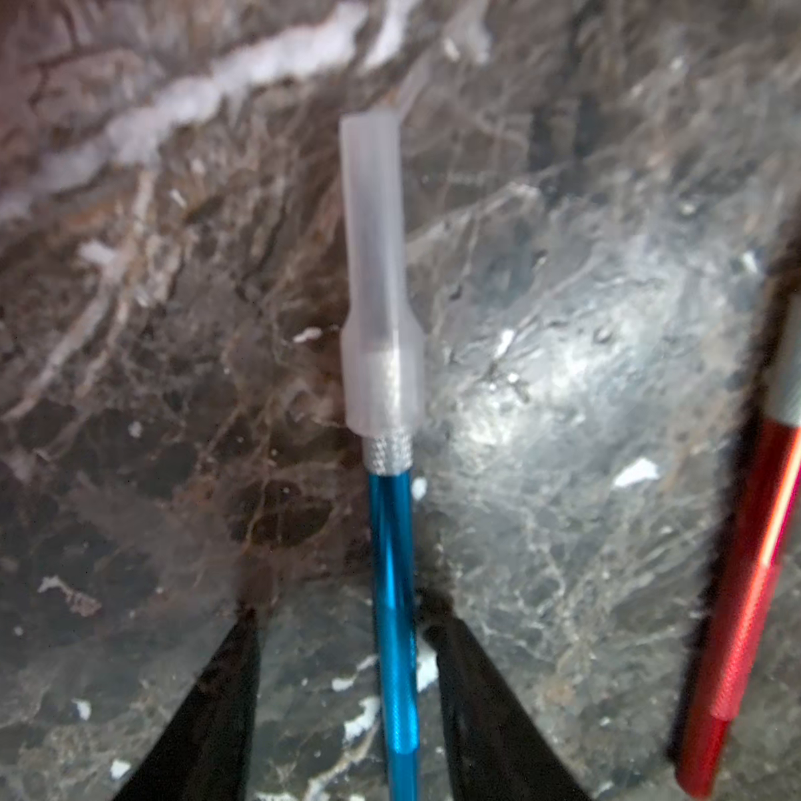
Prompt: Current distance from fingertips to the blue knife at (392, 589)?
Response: Around 0.018 metres to the blue knife at (392, 589).

